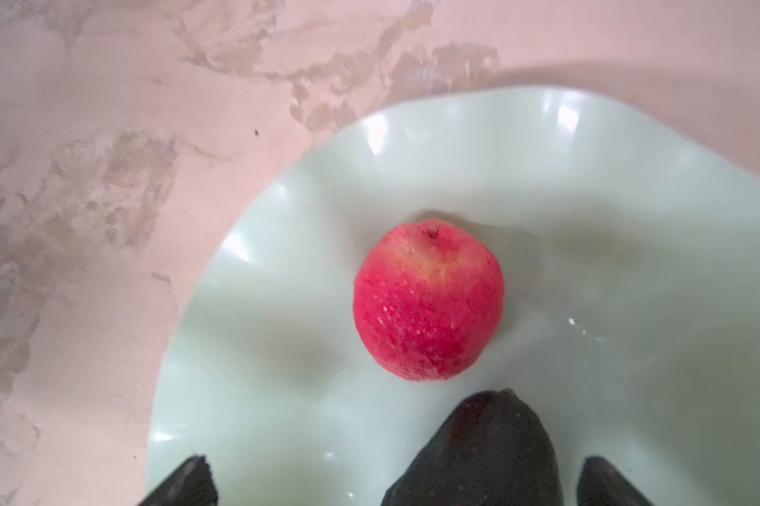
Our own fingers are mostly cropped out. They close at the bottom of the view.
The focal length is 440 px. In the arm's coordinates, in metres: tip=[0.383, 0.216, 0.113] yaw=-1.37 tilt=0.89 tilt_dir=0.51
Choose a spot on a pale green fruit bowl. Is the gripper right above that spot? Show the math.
Pale green fruit bowl: pixel (695, 344)
Spot straight below the gripper: (445, 466)
Error right in the image ≈ 0.080 m
Error up in the image ≈ 0.034 m
Image right, in the arm's axes = (cos(yaw), sin(yaw)) = (cos(-1.37), sin(-1.37)) = (0.199, -0.980)
Image up, in the arm's axes = (-sin(yaw), cos(yaw)) = (0.980, 0.199)
Move = error right × image right + error up × image up = 0.080 × (0.199, -0.980) + 0.034 × (0.980, 0.199) = (0.049, -0.072) m
Goal = tip + move = (0.383, 0.216) + (0.049, -0.072) = (0.432, 0.144) m
Length of the move = √(0.049² + (-0.072)²) = 0.087 m
Lined up (within 0.02 m)? 0.087 ≥ 0.02, so no
